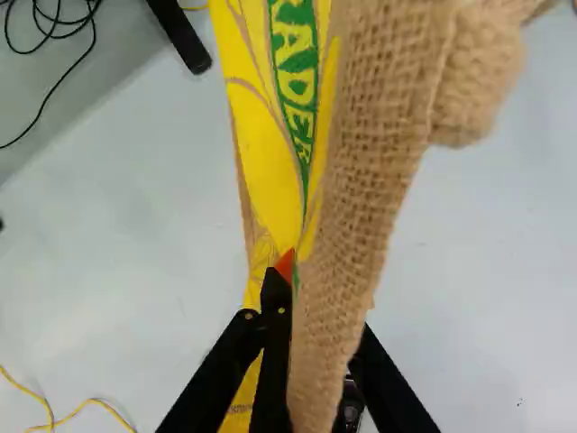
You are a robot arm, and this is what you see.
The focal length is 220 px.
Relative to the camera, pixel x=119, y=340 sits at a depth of 759 millimetres.
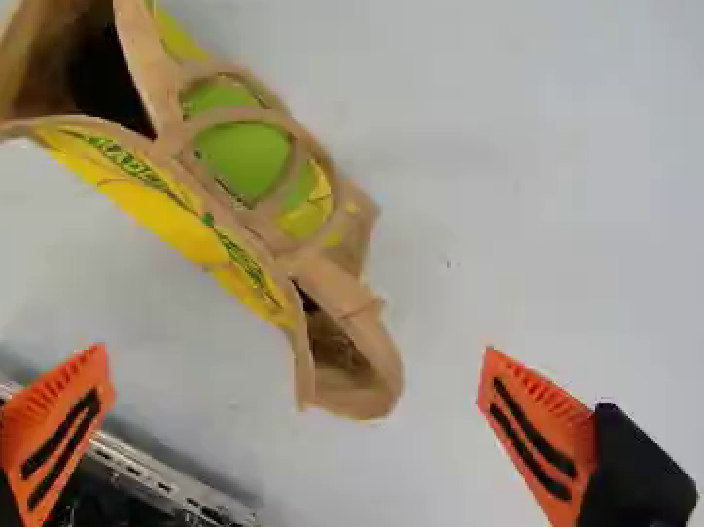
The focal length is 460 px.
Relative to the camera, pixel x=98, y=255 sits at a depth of 641 millimetres.
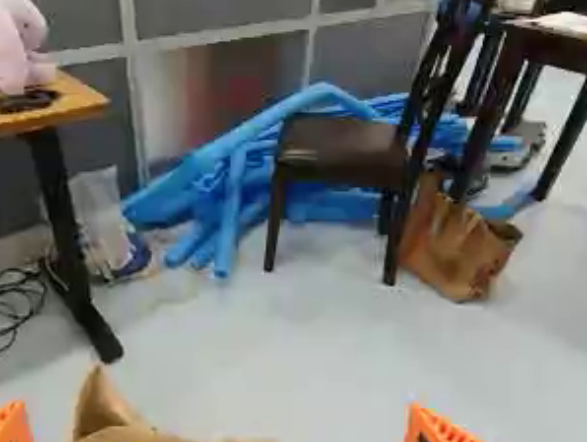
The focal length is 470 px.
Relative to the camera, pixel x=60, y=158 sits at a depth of 1083 millimetres.
